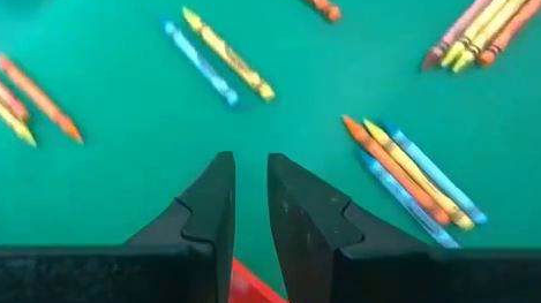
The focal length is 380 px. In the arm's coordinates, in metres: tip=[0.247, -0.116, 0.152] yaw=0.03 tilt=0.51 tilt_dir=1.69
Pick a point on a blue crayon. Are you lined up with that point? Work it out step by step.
Blue crayon: pixel (423, 161)
Spot straight below the gripper: (244, 165)
Offset right in the image ≈ 0.119 m
Offset up in the image ≈ 0.002 m
Image right, in the arm's axes = (cos(yaw), sin(yaw)) = (cos(0.03), sin(0.03)) = (1.000, 0.030)
Image up, in the arm's axes = (-sin(yaw), cos(yaw)) = (-0.030, 1.000)
Move = offset right * image right + offset up * image up = 0.119 * (1.000, 0.030) + 0.002 * (-0.030, 1.000) = (0.119, 0.006) m
New position = tip + move = (0.247, -0.116) + (0.119, 0.006) = (0.366, -0.110) m
Length of the move = sqrt(0.119^2 + 0.006^2) = 0.119 m
Lined up (within 0.02 m)? 0.119 >= 0.02, so no
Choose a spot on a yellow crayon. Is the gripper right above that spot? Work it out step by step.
Yellow crayon: pixel (216, 43)
Spot straight below the gripper: (244, 165)
Offset right in the image ≈ -0.020 m
Offset up in the image ≈ 0.089 m
Image right, in the arm's axes = (cos(yaw), sin(yaw)) = (cos(0.03), sin(0.03)) = (1.000, 0.030)
Image up, in the arm's axes = (-sin(yaw), cos(yaw)) = (-0.030, 1.000)
Move = offset right * image right + offset up * image up = -0.020 * (1.000, 0.030) + 0.089 * (-0.030, 1.000) = (-0.023, 0.088) m
New position = tip + move = (0.247, -0.116) + (-0.023, 0.088) = (0.224, -0.028) m
Length of the move = sqrt((-0.023)^2 + 0.088^2) = 0.091 m
Lined up (within 0.02 m)? 0.091 >= 0.02, so no
